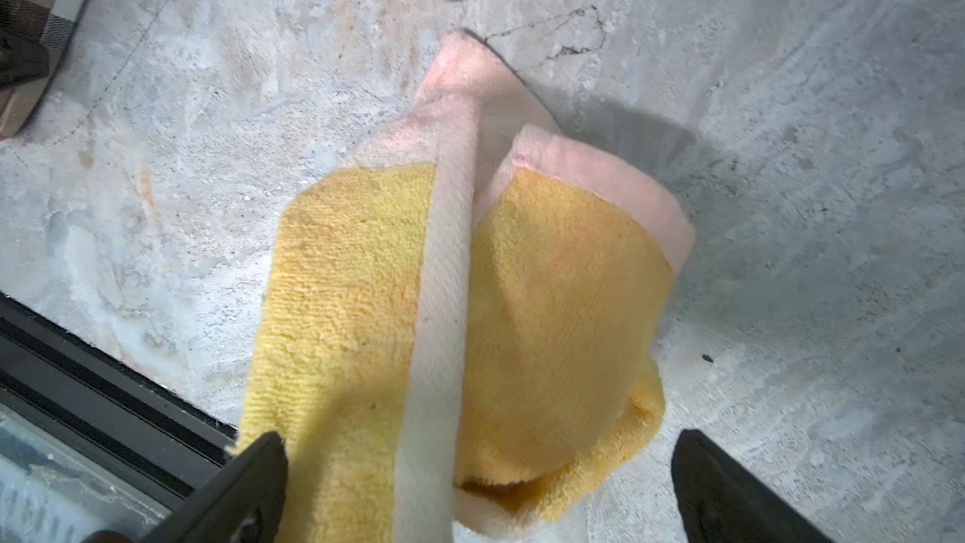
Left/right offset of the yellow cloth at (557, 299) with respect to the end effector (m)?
right: 0.019 m
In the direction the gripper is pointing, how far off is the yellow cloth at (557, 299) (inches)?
approximately 1.1 in
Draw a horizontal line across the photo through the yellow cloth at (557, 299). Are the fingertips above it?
no
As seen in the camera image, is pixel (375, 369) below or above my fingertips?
above
